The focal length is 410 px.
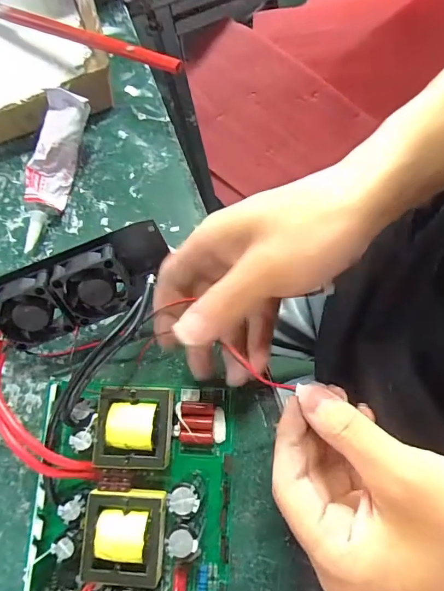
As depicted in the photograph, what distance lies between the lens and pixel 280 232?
7.80 inches

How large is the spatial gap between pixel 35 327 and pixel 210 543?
0.173 m

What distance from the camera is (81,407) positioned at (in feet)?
0.831

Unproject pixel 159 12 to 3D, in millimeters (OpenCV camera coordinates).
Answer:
(-59, -267, 384)

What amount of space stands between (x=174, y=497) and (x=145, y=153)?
245 mm

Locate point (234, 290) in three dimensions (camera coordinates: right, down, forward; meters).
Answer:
(0.006, -0.003, 0.201)

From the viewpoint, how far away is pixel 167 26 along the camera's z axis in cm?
40.0

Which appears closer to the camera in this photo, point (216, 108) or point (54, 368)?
point (54, 368)

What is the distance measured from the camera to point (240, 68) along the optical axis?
2.751ft

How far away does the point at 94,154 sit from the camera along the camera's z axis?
0.323 metres

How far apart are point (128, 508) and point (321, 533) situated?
112 mm

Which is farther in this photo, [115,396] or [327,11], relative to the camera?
[327,11]

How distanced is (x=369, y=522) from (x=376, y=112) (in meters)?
0.797

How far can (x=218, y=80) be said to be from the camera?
33.09 inches

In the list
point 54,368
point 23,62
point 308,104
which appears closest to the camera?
point 54,368

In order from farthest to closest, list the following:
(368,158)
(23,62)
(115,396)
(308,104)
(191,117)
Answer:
(308,104) → (191,117) → (23,62) → (115,396) → (368,158)

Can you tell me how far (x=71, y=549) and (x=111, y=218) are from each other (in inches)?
8.58

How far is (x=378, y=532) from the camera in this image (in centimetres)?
17.9

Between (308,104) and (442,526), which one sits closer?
(442,526)

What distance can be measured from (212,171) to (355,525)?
733 millimetres

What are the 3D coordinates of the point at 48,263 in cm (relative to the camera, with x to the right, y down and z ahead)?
(-10.7, -2.0, 25.1)

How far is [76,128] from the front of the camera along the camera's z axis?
29.1cm

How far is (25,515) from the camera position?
0.263 metres
